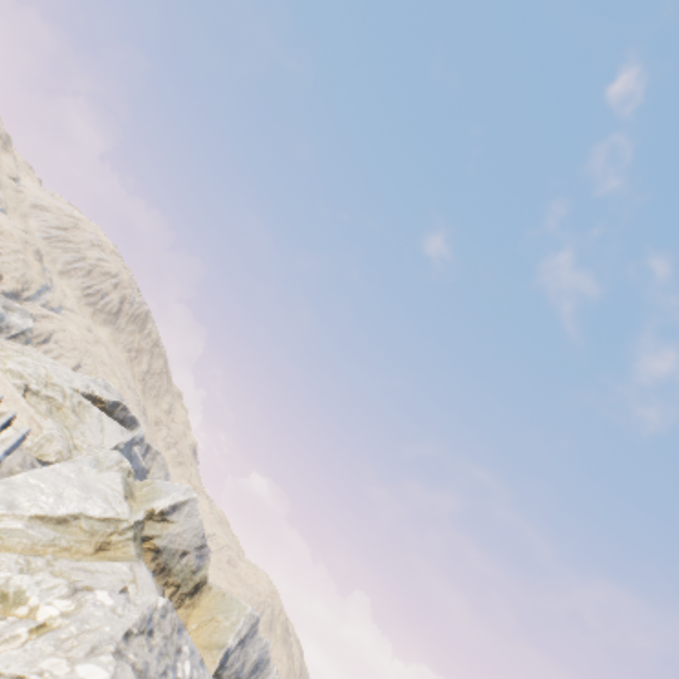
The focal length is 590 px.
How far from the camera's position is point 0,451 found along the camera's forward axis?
4.77 metres

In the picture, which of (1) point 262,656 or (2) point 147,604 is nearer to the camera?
(2) point 147,604

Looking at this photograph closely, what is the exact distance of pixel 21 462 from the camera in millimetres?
26111

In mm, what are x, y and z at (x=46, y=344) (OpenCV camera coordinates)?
(-33327, 1014, 65586)

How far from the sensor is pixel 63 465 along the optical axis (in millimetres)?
25488

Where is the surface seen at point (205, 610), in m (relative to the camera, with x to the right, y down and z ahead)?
(-6.46, 13.01, 26.54)

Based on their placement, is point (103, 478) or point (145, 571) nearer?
point (145, 571)

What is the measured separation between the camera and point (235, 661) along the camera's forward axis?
24.9 metres

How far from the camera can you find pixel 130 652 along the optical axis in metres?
15.2

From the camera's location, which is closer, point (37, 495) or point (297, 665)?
point (37, 495)

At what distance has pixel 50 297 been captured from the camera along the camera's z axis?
76726mm

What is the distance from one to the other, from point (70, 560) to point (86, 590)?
5339 mm

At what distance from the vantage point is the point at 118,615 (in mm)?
15898

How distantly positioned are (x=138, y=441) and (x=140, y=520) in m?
18.0

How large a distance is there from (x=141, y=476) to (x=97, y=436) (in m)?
7.82

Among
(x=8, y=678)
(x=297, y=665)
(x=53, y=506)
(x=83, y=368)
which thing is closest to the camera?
(x=8, y=678)

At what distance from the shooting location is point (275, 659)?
223 feet

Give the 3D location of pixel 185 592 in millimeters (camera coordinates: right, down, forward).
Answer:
(-7370, 12056, 26416)

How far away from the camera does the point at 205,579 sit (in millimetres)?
27444

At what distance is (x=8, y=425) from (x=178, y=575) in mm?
23945

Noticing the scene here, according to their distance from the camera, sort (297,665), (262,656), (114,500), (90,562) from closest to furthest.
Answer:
(90,562), (114,500), (262,656), (297,665)

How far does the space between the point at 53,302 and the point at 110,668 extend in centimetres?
7249

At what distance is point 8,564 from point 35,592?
6.29 meters
